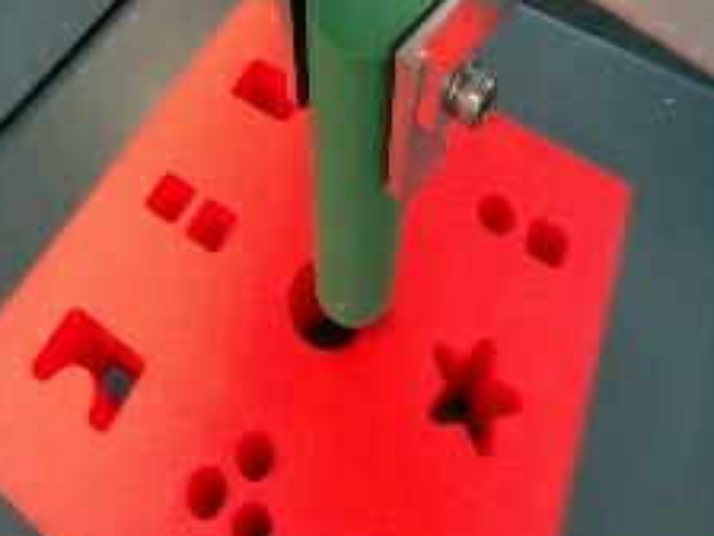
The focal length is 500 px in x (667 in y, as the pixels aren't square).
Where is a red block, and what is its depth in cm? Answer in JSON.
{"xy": [154, 397], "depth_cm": 19.6}
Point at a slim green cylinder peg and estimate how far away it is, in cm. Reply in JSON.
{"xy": [358, 11], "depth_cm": 12.0}
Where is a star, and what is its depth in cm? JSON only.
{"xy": [473, 394], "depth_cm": 22.6}
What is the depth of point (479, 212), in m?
0.24
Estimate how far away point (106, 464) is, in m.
0.18
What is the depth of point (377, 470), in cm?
18.6
